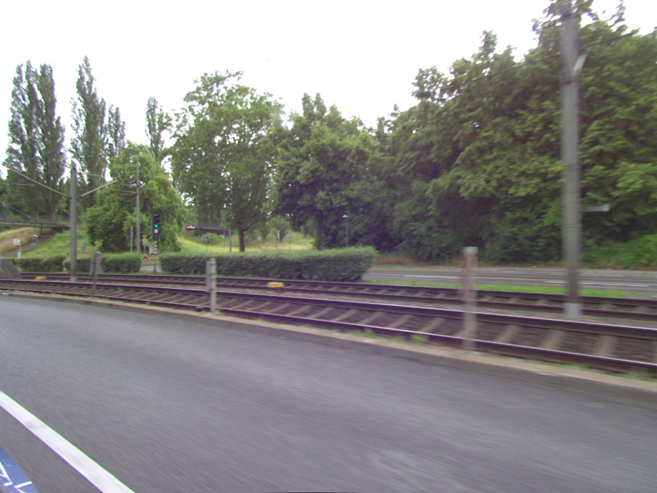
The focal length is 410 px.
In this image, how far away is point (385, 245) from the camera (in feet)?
123

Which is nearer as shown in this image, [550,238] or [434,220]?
[550,238]

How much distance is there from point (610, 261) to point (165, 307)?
19773mm

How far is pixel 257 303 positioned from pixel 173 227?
5336 cm

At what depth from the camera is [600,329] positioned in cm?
639

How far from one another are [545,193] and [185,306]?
61.3 ft

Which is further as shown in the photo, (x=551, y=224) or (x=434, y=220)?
(x=434, y=220)

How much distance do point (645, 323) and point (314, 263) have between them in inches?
444

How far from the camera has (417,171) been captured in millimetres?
30691

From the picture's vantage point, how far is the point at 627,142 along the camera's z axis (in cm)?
2002

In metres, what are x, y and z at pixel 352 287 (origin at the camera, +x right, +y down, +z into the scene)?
(0.80, 1.37, 14.02)

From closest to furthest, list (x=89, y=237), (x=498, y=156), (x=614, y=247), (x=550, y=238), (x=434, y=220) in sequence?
(x=614, y=247) < (x=550, y=238) < (x=498, y=156) < (x=434, y=220) < (x=89, y=237)

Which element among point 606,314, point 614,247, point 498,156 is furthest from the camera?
point 498,156

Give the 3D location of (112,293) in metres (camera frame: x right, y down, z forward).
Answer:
(-7.93, 1.67, 14.79)

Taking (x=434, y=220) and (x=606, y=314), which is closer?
(x=606, y=314)

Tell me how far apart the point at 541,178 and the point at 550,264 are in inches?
169

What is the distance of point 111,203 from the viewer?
52861 mm

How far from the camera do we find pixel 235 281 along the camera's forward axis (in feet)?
57.7

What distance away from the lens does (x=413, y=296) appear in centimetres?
1102

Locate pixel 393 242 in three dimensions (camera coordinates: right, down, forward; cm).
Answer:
(596, -34, 3766)

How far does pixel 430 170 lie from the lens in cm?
3015

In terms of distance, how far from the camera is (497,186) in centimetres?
2225

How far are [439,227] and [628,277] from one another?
1160 centimetres
